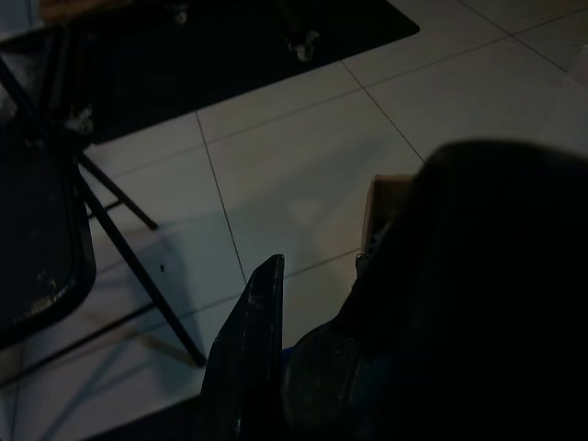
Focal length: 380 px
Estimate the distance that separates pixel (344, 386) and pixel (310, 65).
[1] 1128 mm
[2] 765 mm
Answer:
1
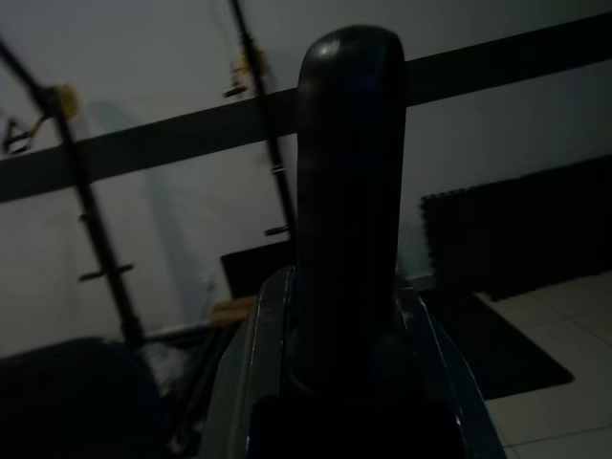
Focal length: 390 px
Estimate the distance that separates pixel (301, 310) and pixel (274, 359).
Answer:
10 mm
